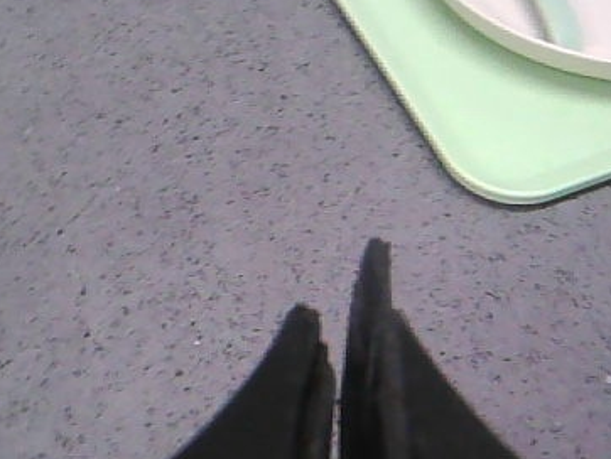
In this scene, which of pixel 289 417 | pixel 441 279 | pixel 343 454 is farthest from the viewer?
pixel 441 279

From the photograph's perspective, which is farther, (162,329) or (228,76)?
(228,76)

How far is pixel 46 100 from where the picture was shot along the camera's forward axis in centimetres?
40.0

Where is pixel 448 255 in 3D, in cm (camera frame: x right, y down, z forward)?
(5.9, 1.1, 34.2)

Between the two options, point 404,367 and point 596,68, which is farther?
point 596,68

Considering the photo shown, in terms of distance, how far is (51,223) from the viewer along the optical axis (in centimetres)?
35.8

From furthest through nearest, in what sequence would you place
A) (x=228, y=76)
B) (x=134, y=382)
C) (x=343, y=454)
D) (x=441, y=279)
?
(x=228, y=76), (x=441, y=279), (x=134, y=382), (x=343, y=454)

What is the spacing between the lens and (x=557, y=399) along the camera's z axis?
0.997ft

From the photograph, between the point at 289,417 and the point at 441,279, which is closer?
the point at 289,417

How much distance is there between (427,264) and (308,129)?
91 millimetres

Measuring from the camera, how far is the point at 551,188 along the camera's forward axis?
35.0 cm

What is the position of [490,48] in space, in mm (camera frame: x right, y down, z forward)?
(94, -92, 411)

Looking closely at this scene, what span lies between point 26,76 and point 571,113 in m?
0.263

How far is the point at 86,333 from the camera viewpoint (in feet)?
1.071

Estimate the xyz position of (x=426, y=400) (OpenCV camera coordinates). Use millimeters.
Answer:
(13, 18, 88)

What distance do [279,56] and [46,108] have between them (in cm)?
11.4

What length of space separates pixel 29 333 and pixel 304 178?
12.8cm

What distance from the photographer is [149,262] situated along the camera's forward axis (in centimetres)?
34.5

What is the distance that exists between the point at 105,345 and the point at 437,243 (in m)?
0.138

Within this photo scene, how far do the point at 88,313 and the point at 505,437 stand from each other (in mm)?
165

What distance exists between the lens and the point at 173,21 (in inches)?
17.04

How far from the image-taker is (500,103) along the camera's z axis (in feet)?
1.275

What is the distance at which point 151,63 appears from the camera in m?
0.414
